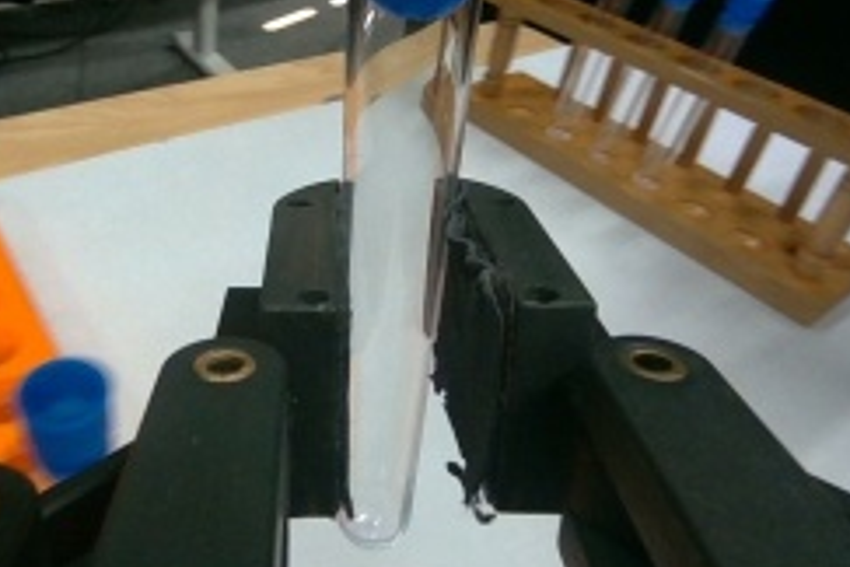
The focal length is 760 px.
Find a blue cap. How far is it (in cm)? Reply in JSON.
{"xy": [61, 393], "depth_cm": 13.1}
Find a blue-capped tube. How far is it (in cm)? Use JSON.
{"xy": [725, 43], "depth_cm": 36.1}
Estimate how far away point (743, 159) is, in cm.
40.9
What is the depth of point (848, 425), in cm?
30.3
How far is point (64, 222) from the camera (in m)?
0.359
